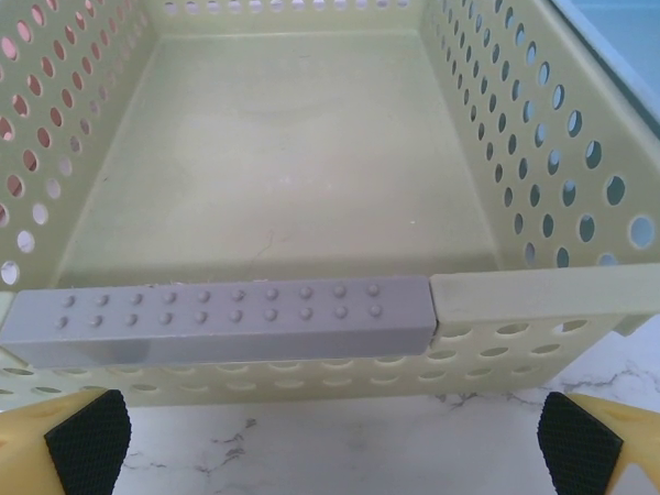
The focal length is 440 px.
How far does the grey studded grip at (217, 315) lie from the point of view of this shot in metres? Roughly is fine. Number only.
0.09
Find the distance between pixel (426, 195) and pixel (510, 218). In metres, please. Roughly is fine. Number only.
0.04
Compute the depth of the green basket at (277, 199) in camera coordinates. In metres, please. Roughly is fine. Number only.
0.21
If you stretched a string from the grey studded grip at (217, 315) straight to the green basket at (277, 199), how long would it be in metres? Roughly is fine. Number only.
0.12
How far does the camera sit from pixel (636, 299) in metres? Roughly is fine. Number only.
0.09
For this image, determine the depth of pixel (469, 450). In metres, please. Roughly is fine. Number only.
0.14
